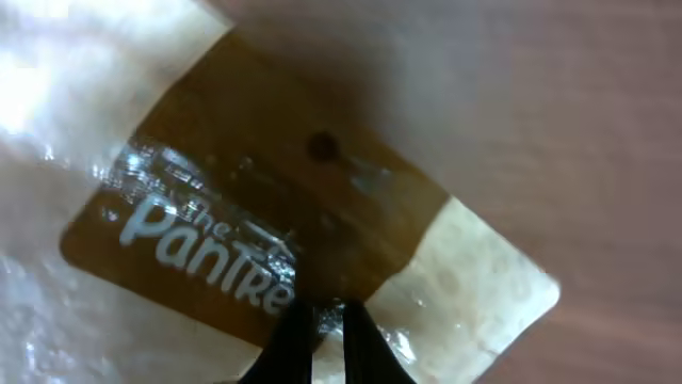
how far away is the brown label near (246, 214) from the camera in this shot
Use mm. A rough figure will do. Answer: 90
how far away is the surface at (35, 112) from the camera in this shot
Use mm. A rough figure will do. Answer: 83
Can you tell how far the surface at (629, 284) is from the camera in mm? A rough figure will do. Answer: 99
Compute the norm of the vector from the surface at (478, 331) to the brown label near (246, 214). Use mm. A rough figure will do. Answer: 74
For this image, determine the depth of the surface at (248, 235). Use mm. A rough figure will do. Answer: 91
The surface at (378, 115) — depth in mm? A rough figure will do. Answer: 86
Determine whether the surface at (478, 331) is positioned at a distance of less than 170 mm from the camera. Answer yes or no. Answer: yes
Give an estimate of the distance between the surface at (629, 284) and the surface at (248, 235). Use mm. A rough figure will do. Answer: 109
